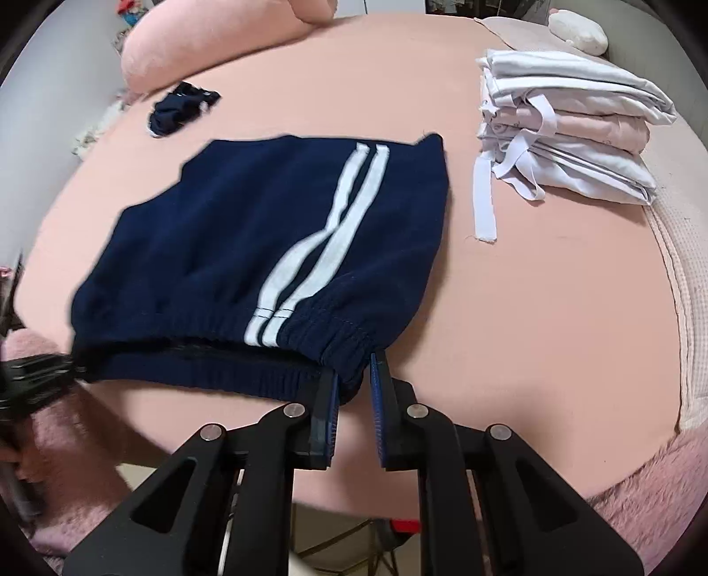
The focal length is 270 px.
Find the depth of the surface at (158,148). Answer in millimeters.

Approximately 393 millimetres.

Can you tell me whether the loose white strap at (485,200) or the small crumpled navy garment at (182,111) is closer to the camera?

The loose white strap.

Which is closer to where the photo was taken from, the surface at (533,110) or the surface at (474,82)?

The surface at (533,110).

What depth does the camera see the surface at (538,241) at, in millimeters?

Approximately 201 millimetres.

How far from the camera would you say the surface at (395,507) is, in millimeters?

Approximately 141 millimetres.

